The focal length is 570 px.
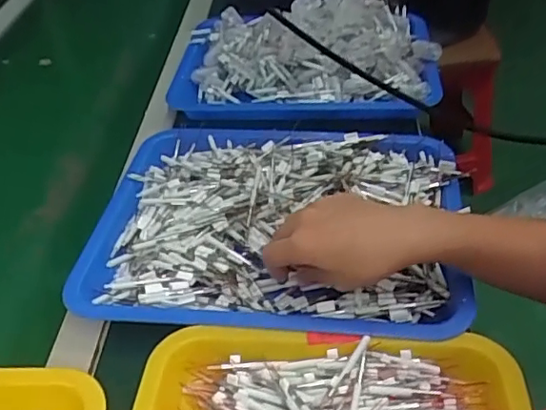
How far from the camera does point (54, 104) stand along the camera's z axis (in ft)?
2.839

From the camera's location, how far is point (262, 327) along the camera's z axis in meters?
0.435

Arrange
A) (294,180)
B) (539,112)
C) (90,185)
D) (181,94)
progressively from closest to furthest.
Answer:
(294,180) → (181,94) → (90,185) → (539,112)

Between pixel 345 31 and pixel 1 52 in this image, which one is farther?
pixel 1 52

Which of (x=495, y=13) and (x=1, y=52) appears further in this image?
(x=495, y=13)

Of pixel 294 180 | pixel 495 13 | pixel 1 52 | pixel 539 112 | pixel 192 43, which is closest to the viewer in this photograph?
pixel 294 180

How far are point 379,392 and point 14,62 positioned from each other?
743 millimetres

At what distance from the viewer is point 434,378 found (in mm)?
406

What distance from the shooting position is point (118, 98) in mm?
883

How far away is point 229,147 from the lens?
2.008 feet

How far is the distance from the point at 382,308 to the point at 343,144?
0.197m

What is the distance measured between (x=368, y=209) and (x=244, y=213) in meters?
0.143

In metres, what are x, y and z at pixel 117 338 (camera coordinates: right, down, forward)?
(-0.126, 0.109, 0.470)

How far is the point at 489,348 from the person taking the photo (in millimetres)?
405

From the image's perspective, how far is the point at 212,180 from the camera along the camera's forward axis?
1.822 feet

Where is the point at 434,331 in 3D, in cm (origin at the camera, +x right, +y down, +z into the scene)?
(11.9, 9.3, 42.0)

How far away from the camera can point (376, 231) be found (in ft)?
1.346

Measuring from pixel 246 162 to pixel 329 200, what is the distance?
15.4cm

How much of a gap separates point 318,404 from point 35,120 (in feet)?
2.210

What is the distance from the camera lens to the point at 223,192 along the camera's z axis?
1.778ft

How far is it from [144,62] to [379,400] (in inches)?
30.99

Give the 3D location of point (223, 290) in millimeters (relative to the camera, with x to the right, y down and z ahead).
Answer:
(-41, 71, 479)

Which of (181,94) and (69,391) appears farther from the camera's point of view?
(181,94)
